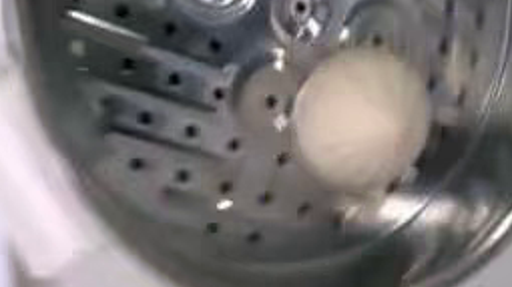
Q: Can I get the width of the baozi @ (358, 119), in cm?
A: 7.1 centimetres
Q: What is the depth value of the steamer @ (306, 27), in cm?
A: 35.3 centimetres
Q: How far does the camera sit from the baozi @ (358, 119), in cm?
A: 32.9 centimetres
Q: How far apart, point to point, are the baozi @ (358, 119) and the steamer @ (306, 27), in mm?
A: 62 millimetres
